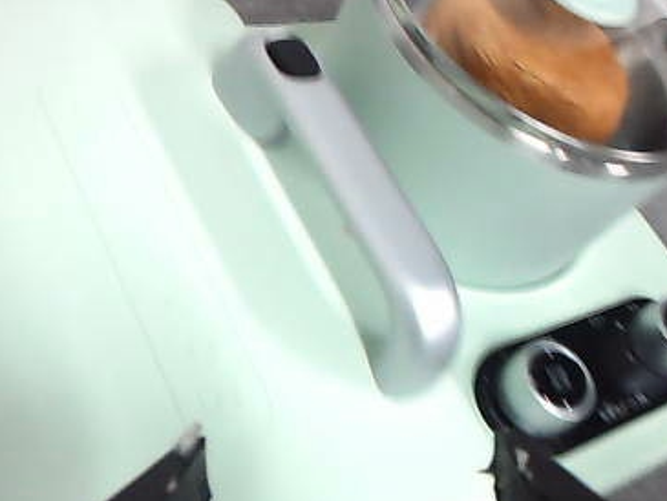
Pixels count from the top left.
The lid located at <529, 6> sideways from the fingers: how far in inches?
Right 2.7 inches
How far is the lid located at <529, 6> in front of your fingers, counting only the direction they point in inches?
9.3 inches
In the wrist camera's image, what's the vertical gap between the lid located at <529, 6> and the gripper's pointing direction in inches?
Up 2.0 inches
